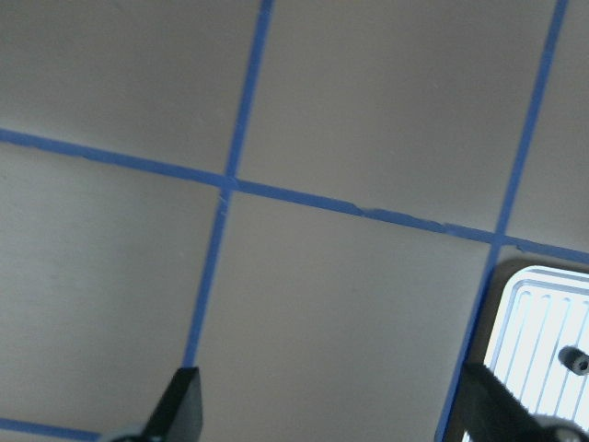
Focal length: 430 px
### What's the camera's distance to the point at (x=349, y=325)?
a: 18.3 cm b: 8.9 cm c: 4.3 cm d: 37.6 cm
d: 37.6 cm

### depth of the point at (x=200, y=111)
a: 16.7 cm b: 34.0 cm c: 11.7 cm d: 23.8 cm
b: 34.0 cm

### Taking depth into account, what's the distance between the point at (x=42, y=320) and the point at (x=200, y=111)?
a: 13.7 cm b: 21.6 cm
b: 21.6 cm

